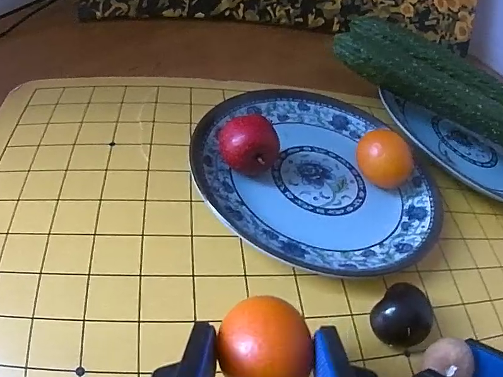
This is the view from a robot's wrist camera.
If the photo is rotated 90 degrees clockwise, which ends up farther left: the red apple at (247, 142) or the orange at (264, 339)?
The orange

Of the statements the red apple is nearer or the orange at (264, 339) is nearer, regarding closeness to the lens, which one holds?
The orange is nearer

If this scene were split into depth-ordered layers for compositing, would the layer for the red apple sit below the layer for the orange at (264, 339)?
Yes

